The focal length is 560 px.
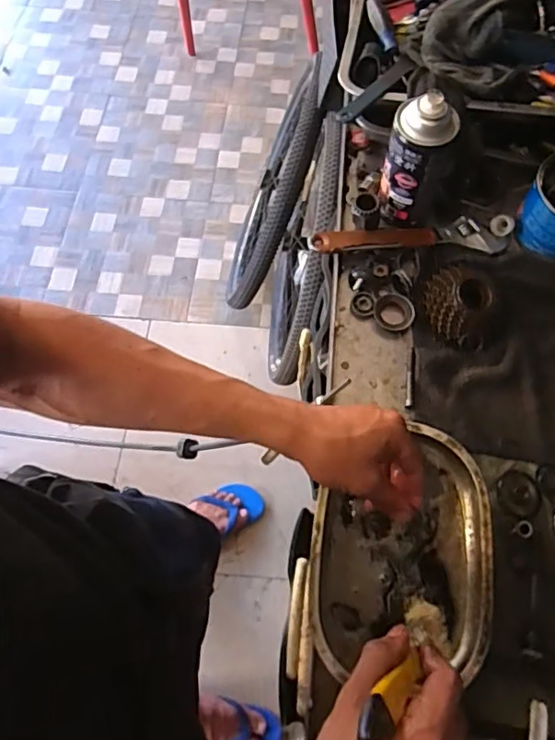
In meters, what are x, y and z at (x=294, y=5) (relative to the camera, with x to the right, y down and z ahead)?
(0.061, -1.401, 1.977)

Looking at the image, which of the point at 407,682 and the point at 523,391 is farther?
the point at 523,391

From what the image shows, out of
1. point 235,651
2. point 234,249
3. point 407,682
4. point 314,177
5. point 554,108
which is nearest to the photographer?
point 407,682

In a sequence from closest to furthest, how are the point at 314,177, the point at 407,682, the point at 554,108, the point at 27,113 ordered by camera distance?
the point at 407,682
the point at 554,108
the point at 314,177
the point at 27,113

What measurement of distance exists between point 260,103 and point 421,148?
4.854 feet

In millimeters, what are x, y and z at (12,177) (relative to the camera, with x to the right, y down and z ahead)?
(-824, -614, 1759)

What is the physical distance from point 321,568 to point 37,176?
65.33 inches

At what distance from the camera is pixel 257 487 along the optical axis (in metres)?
1.43

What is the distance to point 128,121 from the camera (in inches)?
71.48

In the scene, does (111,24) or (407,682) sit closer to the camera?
(407,682)

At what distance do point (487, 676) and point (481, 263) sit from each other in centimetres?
40.7

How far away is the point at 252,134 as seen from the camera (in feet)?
5.82

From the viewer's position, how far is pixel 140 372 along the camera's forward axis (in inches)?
17.12

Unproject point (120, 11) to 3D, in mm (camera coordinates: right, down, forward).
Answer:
(-582, -1328, 1954)

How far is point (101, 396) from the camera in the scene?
43.5cm

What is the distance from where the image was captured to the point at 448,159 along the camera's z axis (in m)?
0.57

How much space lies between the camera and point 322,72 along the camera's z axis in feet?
3.38

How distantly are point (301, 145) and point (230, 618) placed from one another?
40.97 inches

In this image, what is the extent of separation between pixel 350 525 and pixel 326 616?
76 millimetres

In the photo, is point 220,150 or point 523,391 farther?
point 220,150

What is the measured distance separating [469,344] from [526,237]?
0.15 m

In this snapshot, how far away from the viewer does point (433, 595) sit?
522 mm

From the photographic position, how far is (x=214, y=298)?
5.311 feet
